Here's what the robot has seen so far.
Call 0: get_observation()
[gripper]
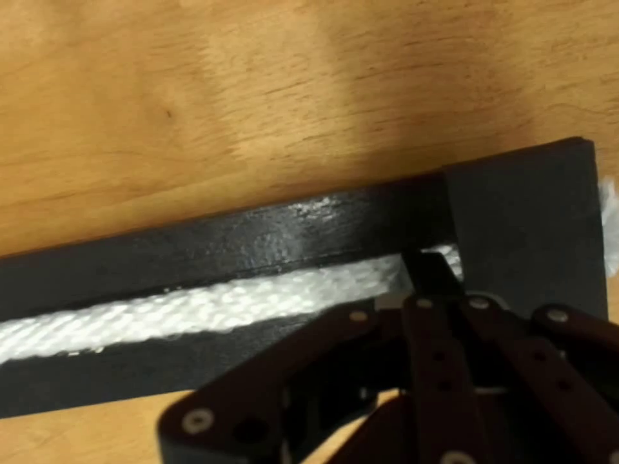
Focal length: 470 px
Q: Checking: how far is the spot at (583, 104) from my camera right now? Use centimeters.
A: 19.3
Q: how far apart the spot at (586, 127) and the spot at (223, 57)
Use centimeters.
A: 15.9
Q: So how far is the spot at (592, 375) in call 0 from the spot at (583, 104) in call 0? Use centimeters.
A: 13.2
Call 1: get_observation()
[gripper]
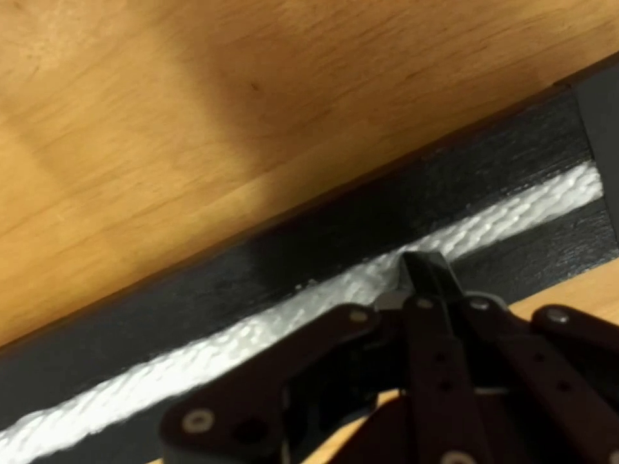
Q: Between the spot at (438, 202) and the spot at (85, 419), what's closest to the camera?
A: spot at (438, 202)
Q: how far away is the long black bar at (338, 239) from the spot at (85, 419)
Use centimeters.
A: 12.0
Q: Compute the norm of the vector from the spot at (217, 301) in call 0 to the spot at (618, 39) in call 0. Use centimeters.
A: 19.4
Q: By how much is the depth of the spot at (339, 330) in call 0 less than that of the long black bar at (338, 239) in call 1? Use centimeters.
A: 4.8
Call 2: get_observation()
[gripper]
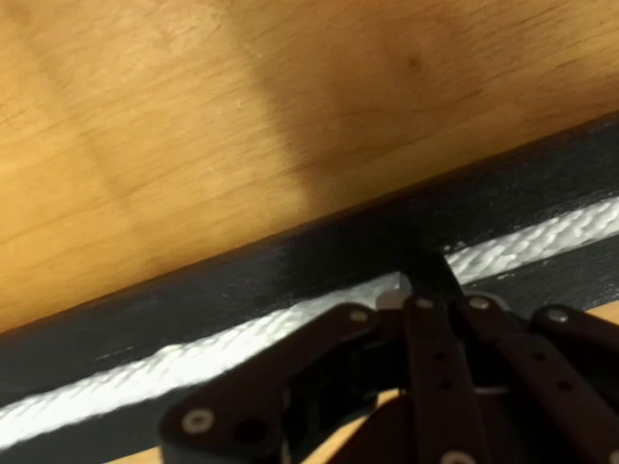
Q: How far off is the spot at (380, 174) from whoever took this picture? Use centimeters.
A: 22.0
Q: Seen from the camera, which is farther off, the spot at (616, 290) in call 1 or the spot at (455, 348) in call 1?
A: spot at (616, 290) in call 1
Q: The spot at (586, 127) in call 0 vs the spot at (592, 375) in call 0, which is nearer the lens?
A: spot at (592, 375) in call 0
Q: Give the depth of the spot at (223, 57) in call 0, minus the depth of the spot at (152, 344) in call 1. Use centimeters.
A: 3.5
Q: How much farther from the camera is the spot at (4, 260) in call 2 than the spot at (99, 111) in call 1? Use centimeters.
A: 4.7
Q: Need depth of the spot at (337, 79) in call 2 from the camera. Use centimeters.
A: 21.0
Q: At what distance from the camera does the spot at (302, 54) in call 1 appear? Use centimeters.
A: 19.3
